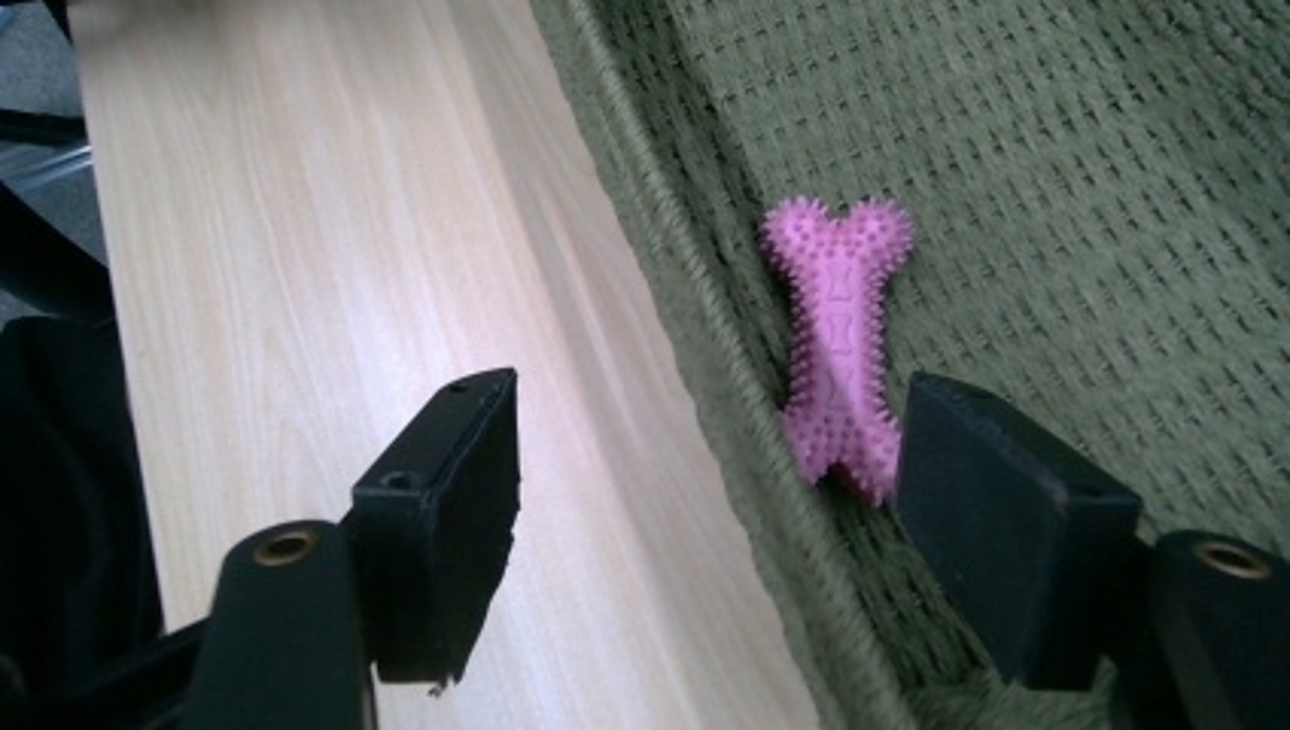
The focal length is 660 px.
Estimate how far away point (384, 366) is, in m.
0.294
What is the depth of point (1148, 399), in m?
0.250
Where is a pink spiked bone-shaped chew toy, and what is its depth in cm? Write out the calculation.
Position in the image: (841, 257)
Endpoints: (828, 471), (838, 221)
Span in the image = sqrt((838 - 828)^2 + (471 - 221)^2) = 250 px
Physical span: about 9.5 cm
Distance from the camera = focal length * physical span / span in the image = 660 * 9.5 / 250 = 25.1 cm
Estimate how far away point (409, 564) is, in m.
0.070
